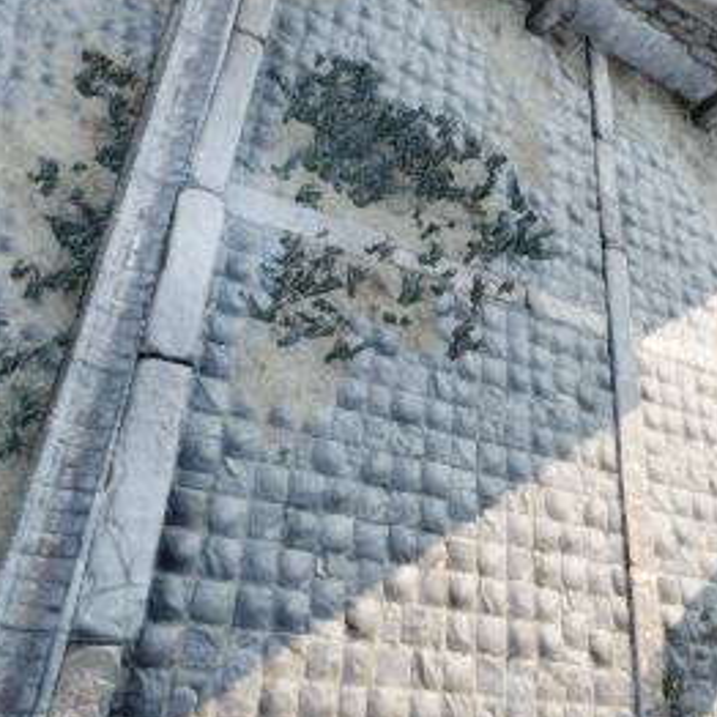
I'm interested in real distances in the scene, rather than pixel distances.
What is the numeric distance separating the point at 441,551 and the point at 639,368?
285cm

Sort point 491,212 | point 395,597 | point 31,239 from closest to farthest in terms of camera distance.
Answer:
point 395,597 → point 31,239 → point 491,212

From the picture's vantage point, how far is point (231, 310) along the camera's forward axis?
21.7 ft

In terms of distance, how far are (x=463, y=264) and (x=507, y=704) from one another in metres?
3.39

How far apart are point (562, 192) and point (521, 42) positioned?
6.52 ft

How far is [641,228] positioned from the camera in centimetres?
902

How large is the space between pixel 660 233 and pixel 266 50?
15.1 feet

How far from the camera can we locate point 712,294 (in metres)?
9.15

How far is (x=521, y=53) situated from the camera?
922 cm

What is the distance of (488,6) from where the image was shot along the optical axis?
30.4 feet

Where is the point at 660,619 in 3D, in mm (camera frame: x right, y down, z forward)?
(2483, 2060, 7294)

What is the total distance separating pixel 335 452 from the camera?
6.58 metres

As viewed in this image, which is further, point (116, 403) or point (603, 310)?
point (603, 310)

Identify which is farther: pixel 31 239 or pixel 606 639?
pixel 31 239

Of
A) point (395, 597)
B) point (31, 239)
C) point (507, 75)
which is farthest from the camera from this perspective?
point (507, 75)

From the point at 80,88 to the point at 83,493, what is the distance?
174 inches

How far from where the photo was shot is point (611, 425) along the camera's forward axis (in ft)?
25.6

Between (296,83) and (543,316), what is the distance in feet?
10.0

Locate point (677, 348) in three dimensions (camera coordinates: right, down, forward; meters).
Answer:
(3.22, -0.10, 8.54)

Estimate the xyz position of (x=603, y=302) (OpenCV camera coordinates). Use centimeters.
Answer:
(241, -56, 834)

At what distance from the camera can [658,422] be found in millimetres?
8075

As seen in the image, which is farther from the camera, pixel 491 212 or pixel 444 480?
pixel 491 212

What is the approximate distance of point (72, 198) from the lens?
7.80 m
